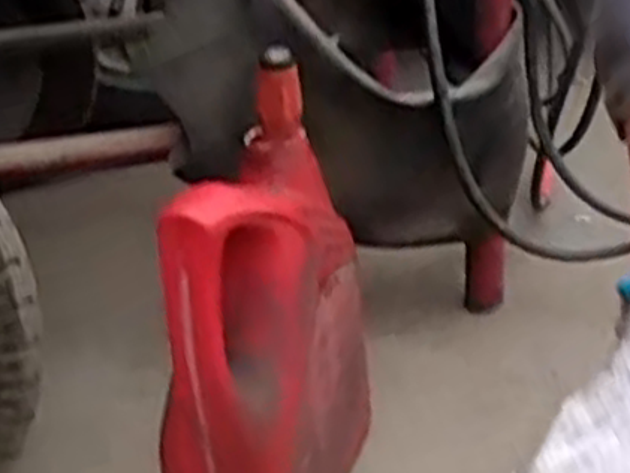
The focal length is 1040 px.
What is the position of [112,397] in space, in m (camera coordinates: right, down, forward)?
(-0.197, 0.157, 1.023)

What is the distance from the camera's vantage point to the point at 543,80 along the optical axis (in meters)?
1.083

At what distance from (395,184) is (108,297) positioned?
14.30 inches

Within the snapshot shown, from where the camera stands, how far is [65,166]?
3.240 ft

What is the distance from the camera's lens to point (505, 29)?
102.1 centimetres

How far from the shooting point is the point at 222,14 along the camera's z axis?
36.65 inches

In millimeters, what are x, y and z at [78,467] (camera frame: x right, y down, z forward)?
(-208, 204, 921)

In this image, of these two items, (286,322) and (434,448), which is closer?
(286,322)

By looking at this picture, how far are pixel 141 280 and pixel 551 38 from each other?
509 millimetres

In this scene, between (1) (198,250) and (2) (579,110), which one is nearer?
(1) (198,250)

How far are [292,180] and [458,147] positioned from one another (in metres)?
0.243

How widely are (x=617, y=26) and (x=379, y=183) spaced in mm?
627

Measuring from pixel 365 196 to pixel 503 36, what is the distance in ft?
0.719

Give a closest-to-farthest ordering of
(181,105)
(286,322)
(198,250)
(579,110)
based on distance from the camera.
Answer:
(198,250), (286,322), (181,105), (579,110)

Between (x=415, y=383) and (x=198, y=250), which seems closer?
(x=198, y=250)

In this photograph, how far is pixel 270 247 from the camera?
2.426ft

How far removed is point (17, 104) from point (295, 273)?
0.948 m

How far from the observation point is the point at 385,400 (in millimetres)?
996

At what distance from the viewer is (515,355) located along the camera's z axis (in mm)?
1044

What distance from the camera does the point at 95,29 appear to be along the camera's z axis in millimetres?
1516

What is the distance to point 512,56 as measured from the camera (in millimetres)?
987

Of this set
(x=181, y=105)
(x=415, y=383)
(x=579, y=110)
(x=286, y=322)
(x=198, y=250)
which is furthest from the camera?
(x=579, y=110)

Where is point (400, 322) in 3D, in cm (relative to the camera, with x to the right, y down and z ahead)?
(9.1, 9.2, 110.2)
